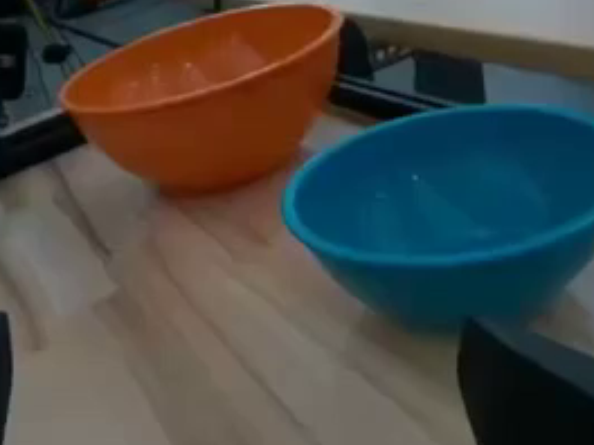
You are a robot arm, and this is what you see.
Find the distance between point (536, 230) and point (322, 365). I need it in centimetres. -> 11.8 cm
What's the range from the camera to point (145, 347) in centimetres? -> 38.3 cm
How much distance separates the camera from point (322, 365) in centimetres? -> 34.1 cm
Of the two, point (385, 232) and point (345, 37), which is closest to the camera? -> Point (385, 232)
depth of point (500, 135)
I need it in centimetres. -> 39.3 cm
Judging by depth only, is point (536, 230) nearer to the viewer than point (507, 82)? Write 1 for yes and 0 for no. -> 1
